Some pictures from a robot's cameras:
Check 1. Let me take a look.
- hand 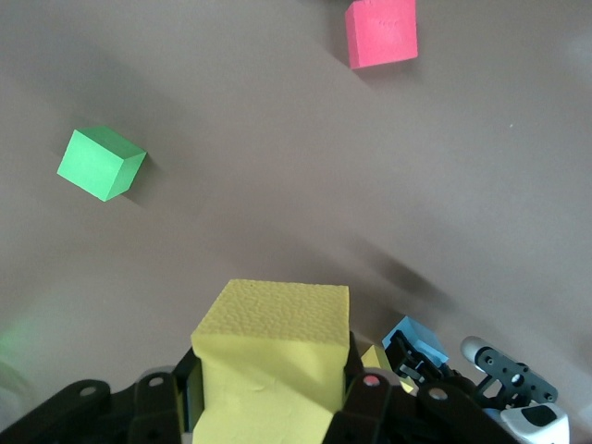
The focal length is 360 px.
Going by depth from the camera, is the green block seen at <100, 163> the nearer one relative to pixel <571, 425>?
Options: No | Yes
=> Yes
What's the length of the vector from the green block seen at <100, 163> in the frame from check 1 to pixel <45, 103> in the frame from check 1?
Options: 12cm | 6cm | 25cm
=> 12cm
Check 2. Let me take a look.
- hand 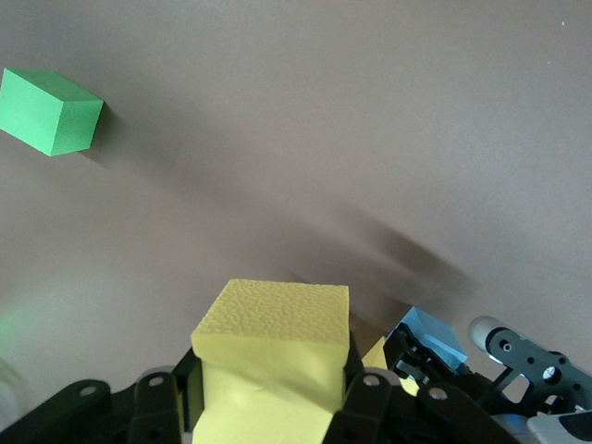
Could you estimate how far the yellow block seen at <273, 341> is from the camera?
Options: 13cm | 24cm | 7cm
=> 13cm
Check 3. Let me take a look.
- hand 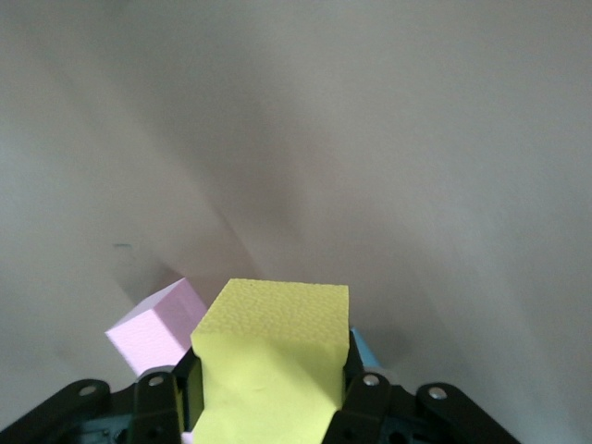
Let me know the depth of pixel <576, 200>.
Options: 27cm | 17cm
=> 27cm
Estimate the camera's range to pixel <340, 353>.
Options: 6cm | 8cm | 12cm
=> 12cm
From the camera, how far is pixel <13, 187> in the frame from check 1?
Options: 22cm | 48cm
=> 48cm
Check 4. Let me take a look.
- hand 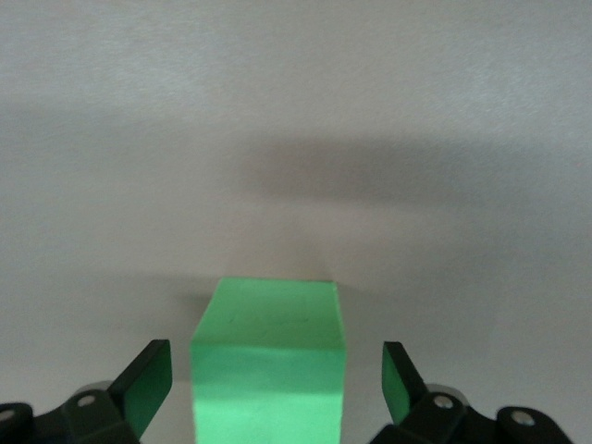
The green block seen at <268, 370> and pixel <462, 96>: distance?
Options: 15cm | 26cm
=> 15cm
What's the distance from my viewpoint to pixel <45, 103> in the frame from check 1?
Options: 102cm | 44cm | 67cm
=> 44cm
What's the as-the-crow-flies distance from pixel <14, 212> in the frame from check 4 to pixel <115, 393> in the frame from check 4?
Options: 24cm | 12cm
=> 12cm
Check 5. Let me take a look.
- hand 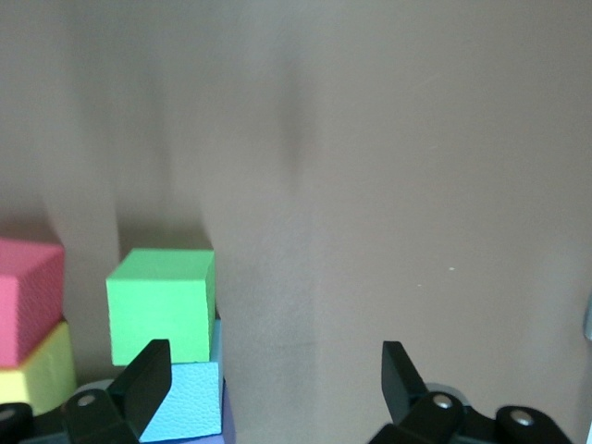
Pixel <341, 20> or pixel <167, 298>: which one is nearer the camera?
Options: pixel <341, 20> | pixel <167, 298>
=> pixel <167, 298>
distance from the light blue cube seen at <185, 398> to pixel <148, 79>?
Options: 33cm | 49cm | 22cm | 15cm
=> 22cm
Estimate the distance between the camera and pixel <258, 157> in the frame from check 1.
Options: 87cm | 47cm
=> 47cm
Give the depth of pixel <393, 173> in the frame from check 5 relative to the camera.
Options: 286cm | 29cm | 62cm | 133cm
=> 29cm
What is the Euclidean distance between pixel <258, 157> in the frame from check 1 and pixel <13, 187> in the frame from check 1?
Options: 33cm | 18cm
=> 33cm
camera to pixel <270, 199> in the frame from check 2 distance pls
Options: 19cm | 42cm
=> 42cm
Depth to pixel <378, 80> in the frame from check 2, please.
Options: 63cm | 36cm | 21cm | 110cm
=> 36cm
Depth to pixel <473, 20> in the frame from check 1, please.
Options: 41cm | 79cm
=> 41cm
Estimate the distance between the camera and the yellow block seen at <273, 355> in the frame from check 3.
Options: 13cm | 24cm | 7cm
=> 13cm
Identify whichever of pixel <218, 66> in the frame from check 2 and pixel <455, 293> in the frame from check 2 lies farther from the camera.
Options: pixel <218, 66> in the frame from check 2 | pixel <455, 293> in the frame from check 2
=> pixel <455, 293> in the frame from check 2
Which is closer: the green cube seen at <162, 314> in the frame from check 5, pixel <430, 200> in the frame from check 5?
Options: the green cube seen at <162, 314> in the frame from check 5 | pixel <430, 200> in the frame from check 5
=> the green cube seen at <162, 314> in the frame from check 5
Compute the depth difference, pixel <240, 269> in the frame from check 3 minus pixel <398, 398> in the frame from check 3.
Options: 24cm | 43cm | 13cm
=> 24cm
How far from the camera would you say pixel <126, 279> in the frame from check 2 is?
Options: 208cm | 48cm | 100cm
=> 48cm
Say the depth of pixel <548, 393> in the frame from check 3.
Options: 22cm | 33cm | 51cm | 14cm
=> 33cm
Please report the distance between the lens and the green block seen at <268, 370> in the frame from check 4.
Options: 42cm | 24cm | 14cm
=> 14cm
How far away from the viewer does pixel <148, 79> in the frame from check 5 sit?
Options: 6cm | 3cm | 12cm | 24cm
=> 24cm
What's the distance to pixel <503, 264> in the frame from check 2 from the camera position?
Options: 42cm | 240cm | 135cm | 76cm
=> 42cm
